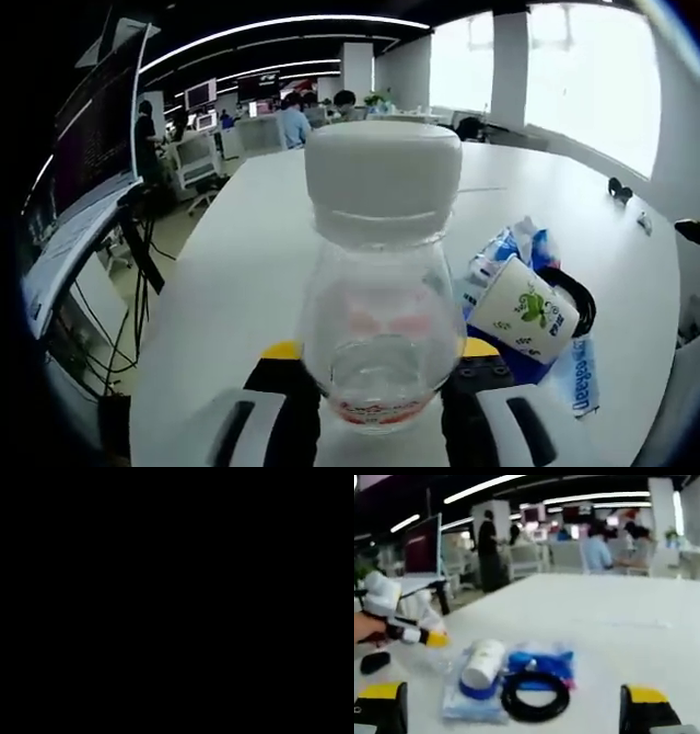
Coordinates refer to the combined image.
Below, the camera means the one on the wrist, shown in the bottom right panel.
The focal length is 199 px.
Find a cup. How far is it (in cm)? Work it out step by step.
Pixel: (483, 663)
Opposite edges: (467, 657), (500, 670)
Size in pixels = √((500 − 467)² + (670 − 657)²) = 35 px
Physical size ≈ 5.9 cm
Depth = focal length × physical size / size in pixels = 199 × 5.9 / 35 = 33.5 cm
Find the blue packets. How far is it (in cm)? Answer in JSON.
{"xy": [546, 656], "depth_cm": 35.3}
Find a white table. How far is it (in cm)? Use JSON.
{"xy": [670, 643], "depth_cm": 34.6}
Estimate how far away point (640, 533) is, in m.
1.942
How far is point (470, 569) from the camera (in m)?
3.968
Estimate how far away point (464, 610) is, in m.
0.786
